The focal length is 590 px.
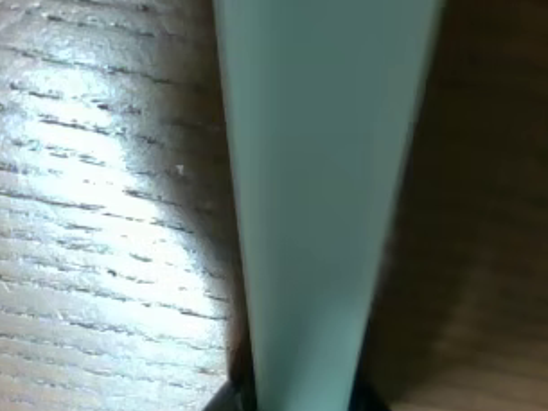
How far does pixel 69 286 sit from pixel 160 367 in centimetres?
2.0

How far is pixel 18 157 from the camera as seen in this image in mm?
73

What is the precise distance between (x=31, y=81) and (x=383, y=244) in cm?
4.7

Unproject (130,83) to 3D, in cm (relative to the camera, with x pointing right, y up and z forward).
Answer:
(-1.6, 1.4, 6.7)

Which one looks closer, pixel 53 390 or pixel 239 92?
pixel 239 92

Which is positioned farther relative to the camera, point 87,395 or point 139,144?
point 87,395

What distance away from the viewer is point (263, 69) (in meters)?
0.063

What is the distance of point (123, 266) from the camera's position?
3.22 inches

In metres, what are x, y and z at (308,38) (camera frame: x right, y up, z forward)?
(0.004, 0.018, 0.062)

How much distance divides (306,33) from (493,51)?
21 millimetres

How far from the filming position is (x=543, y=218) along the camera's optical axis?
0.074 meters

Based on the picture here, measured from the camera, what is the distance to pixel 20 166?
0.242 ft

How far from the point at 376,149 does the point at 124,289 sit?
0.135ft

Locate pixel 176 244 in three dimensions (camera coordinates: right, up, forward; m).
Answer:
(-0.013, -0.005, 0.079)

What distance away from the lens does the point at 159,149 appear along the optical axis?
71mm

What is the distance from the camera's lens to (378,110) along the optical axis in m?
0.066

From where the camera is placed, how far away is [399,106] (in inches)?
2.59

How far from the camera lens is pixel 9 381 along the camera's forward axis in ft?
0.315

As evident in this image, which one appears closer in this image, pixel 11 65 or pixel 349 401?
pixel 11 65

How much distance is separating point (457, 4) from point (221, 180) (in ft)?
0.111
